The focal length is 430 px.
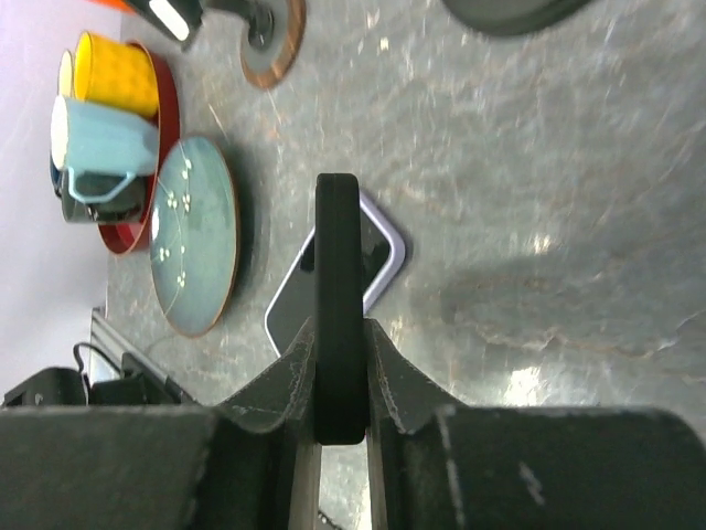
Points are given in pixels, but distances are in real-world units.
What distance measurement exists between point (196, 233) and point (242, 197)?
3.44 inches

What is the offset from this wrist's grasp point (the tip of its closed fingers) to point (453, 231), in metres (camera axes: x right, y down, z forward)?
(0.062, -0.041, 0.104)

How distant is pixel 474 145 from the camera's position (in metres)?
0.243

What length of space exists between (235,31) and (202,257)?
23.5cm

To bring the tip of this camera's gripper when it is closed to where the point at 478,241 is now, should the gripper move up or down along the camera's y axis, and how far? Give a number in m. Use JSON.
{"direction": "up", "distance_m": 0.035}

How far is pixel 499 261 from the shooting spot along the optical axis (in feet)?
0.766

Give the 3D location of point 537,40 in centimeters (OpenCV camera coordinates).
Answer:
(9.5, -11.5, 21.8)

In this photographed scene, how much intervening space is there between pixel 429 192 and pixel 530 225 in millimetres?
67

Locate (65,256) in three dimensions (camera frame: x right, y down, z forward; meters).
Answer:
(-0.509, -0.017, 0.763)

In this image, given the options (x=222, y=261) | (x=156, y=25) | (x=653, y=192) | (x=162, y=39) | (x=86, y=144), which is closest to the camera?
(x=653, y=192)

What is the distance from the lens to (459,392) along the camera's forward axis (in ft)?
0.823

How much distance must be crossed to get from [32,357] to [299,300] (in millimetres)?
683

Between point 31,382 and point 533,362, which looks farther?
point 31,382

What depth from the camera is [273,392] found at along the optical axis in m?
0.084

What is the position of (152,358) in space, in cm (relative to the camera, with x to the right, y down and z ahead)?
(-27.4, 12.7, 59.4)

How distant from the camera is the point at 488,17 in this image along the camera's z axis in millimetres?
222

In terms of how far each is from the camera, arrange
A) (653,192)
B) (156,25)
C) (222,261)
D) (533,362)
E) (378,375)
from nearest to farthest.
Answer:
(378,375) → (653,192) → (533,362) → (156,25) → (222,261)

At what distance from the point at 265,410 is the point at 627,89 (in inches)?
8.14

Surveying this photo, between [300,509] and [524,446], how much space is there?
0.050m

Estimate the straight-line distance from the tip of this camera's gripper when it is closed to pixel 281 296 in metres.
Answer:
0.214

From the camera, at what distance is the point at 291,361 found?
0.101 m

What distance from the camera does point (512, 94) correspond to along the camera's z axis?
228 mm

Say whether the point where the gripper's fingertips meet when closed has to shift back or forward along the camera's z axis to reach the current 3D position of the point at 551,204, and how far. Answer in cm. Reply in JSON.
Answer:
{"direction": "forward", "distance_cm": 6.5}

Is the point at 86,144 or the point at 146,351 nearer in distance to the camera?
the point at 86,144

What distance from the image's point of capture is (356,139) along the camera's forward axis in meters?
0.310

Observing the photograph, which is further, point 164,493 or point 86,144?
point 86,144

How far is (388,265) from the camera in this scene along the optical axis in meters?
0.273
